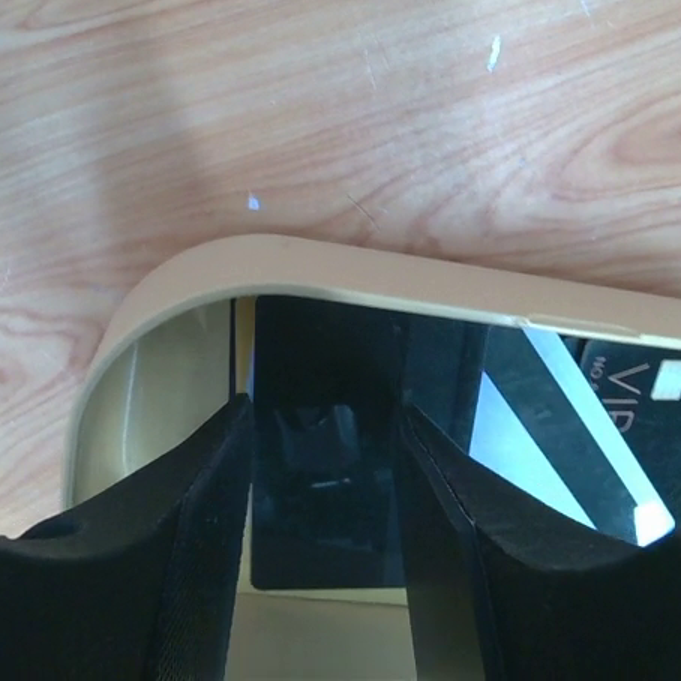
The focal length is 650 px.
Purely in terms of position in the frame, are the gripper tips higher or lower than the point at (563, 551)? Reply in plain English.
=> The gripper tips are higher in the frame.
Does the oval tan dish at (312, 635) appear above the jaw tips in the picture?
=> No.
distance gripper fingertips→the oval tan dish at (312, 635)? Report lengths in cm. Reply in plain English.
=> Estimated at 6.4cm.
